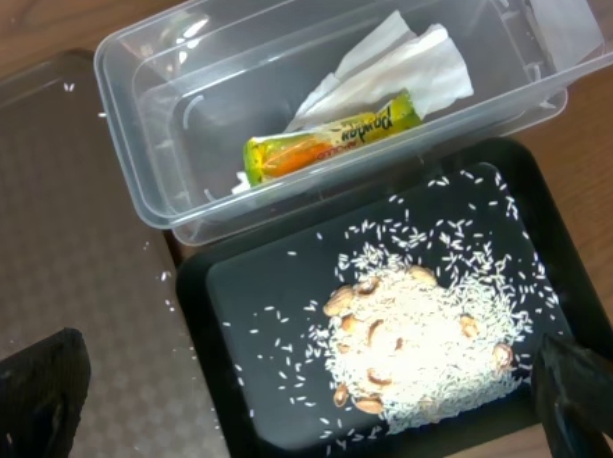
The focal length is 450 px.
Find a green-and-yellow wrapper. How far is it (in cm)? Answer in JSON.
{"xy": [282, 153], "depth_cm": 32.9}
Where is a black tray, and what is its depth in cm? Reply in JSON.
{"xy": [248, 275], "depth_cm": 35.6}
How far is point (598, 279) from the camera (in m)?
0.33
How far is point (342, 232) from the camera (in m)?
0.35
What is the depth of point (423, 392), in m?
0.33
